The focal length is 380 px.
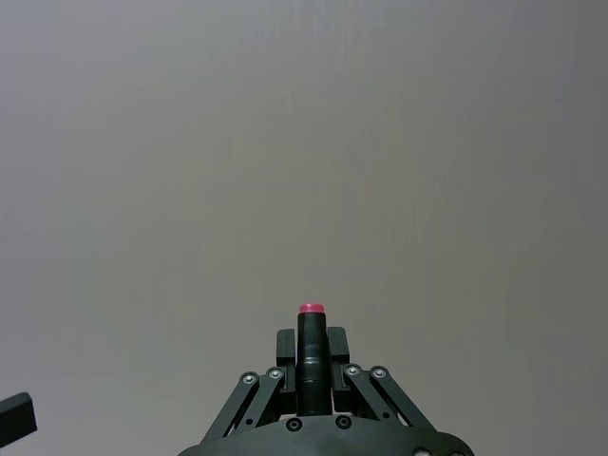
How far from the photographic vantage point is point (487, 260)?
26.5 centimetres

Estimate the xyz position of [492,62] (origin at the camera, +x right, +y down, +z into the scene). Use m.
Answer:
(0.126, -0.109, 0.243)

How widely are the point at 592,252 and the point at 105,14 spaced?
0.399 metres

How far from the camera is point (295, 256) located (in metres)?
0.295

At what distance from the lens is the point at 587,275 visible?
253 mm

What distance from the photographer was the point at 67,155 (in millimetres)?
321

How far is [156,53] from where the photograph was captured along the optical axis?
290 mm

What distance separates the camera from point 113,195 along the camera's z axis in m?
0.318

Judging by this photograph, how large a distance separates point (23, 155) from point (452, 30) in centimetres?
36.3

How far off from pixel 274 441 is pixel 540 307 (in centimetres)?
24.4

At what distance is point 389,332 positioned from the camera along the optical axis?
28.9 centimetres

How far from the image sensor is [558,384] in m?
0.269

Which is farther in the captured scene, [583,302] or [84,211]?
[84,211]

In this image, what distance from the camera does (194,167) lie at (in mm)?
300

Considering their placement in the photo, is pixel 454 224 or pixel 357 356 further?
pixel 357 356

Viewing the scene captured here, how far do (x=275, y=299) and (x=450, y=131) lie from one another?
18.2cm

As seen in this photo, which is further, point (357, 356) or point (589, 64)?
point (357, 356)

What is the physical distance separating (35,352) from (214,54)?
329 mm

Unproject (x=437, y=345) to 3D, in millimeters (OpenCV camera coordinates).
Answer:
(104, 89, 283)

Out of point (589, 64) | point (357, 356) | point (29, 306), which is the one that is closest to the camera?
point (589, 64)

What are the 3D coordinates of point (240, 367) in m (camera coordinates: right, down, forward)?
(-0.052, 0.120, 0.322)

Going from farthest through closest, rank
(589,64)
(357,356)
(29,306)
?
1. (29,306)
2. (357,356)
3. (589,64)

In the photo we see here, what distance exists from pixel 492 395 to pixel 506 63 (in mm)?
238
